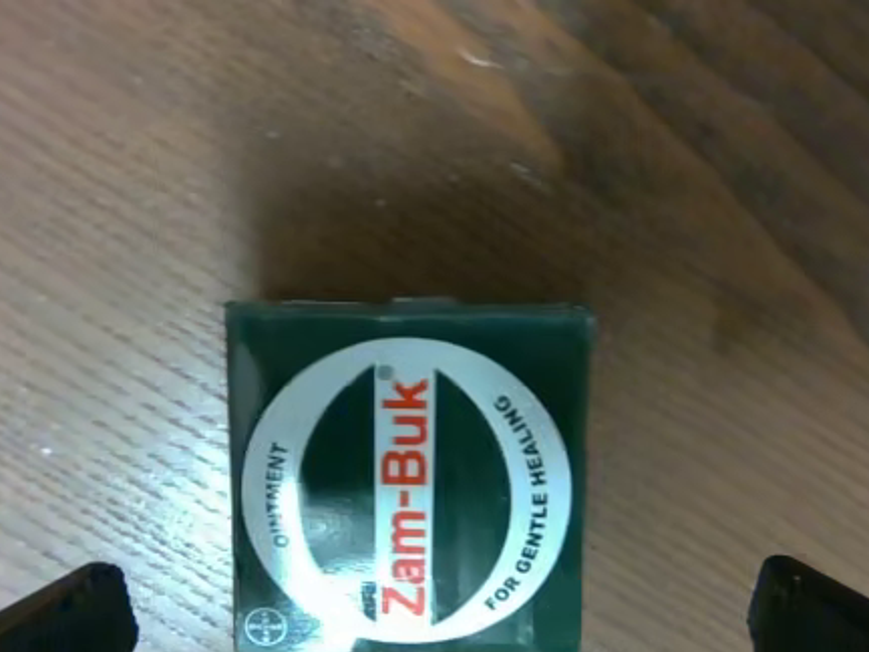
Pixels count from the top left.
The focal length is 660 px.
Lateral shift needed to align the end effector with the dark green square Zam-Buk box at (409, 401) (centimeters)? left: 0.2
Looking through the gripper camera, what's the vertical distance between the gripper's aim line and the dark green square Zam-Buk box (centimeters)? up: 1.9
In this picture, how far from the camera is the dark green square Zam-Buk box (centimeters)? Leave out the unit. 10.9
